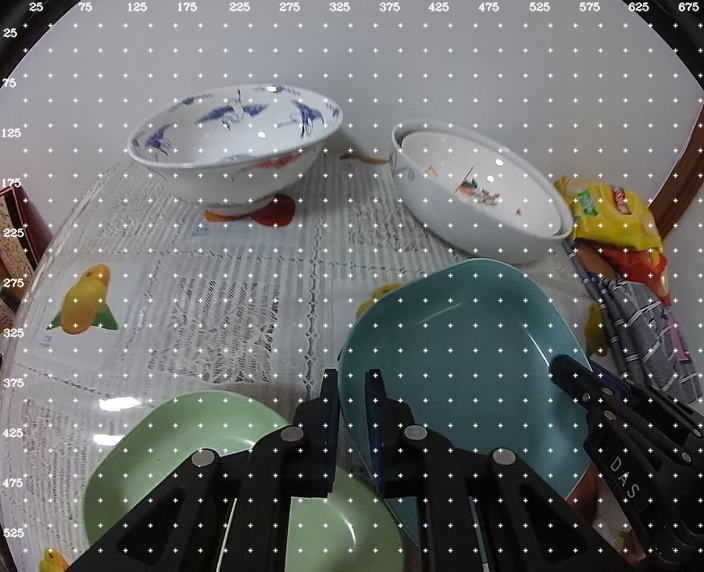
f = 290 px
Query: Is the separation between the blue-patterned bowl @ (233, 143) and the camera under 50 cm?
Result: Yes
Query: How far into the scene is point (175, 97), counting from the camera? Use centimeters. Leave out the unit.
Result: 23.7
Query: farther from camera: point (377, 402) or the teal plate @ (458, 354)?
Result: teal plate @ (458, 354)
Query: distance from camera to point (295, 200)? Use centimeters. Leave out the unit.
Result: 25.7
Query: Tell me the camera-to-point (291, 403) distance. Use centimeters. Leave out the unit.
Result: 15.0
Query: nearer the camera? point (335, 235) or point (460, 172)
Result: point (335, 235)
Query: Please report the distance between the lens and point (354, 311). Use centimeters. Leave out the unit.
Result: 19.2
